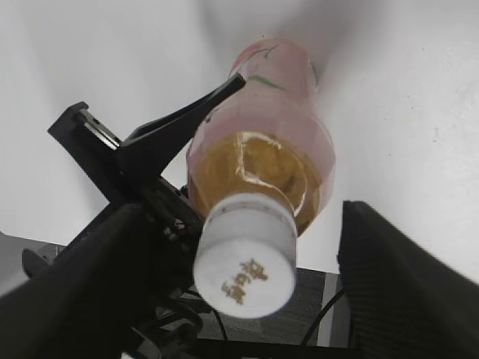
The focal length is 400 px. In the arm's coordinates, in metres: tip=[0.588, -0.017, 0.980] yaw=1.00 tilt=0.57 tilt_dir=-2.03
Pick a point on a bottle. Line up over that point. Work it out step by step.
Bottle: pixel (270, 148)
Where the gripper would land: (243, 232)
Error right in the picture ≈ -0.009 m, ignoring height (the point only appears right of the landing spot because of the viewpoint)
Error up in the picture ≈ 0.011 m
Picture right, in the arm's axes = (cos(yaw), sin(yaw)) = (cos(1.00), sin(1.00)) = (0.540, 0.841)
Picture up, in the arm's axes = (-sin(yaw), cos(yaw)) = (-0.841, 0.540)
Move = error right × picture right + error up × picture up = -0.009 × (0.540, 0.841) + 0.011 × (-0.841, 0.540) = (-0.014, -0.002) m
Target = tip + move = (0.588, -0.017) + (-0.014, -0.002) = (0.574, -0.019) m
Length of the move = √((-0.014)² + (-0.002)²) = 0.014 m
Lined up before moving (within 0.02 m)? 0.014 < 0.02, so yes
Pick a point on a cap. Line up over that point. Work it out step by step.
Cap: pixel (246, 254)
Where the gripper would land: (243, 232)
Error right in the picture ≈ 0.004 m
Error up in the picture ≈ -0.003 m
Picture right, in the arm's axes = (cos(yaw), sin(yaw)) = (cos(1.00), sin(1.00)) = (0.540, 0.841)
Picture up, in the arm's axes = (-sin(yaw), cos(yaw)) = (-0.841, 0.540)
Move = error right × picture right + error up × picture up = 0.004 × (0.540, 0.841) + (-0.003) × (-0.841, 0.540) = (0.005, 0.002) m
Target = tip + move = (0.588, -0.017) + (0.005, 0.002) = (0.593, -0.015) m
Length of the move = √(0.005² + 0.002²) = 0.005 m
Lined up before moving (within 0.02 m)? 0.005 < 0.02, so yes
